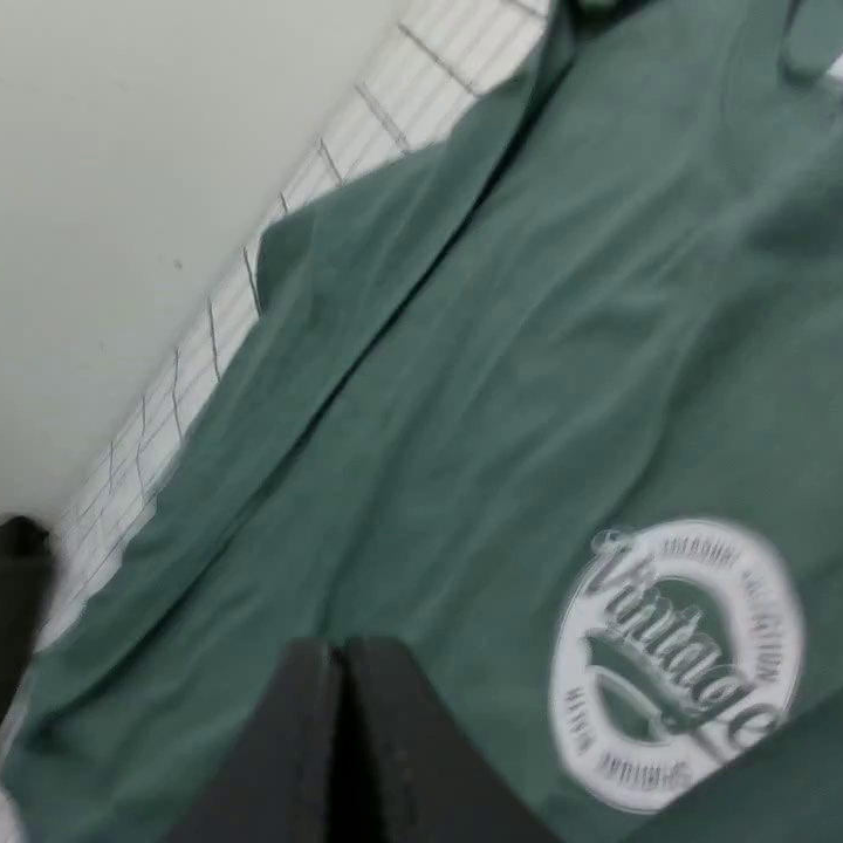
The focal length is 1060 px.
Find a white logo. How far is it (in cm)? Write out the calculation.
Location: (678, 657)
Edges: (676, 521), (676, 795)
Apparent size = 795 - 521 = 274 px
True size ≈ 7.6 cm
Depth = focal length × true size / apparent size = 1060 × 7.6 / 274 = 29.4 cm
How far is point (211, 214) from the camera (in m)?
0.763
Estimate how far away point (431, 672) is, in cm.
37.1
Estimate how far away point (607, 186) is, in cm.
41.7
